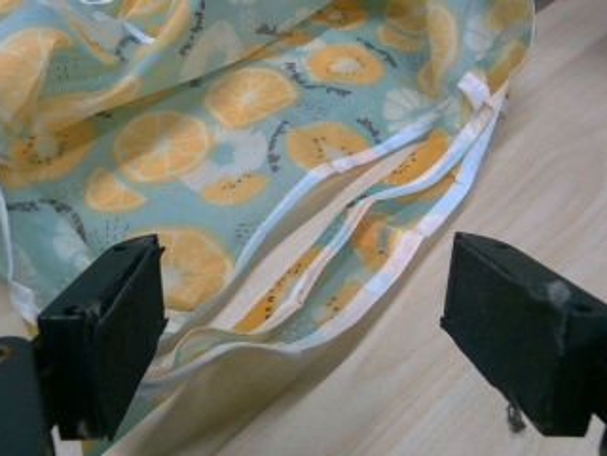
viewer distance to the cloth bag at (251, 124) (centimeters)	20.7
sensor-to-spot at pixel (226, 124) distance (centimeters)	20.8
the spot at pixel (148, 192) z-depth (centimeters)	17.9
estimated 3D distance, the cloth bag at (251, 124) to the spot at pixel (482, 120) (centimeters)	10.8
